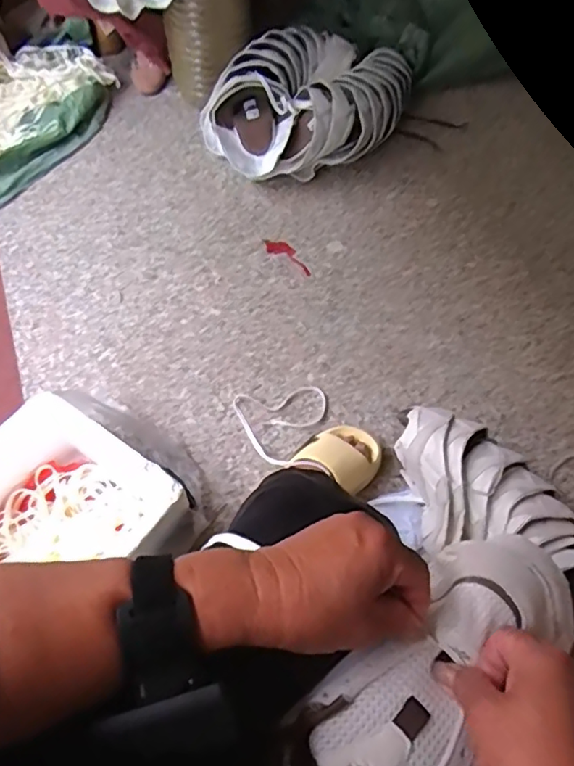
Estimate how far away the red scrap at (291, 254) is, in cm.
115.8
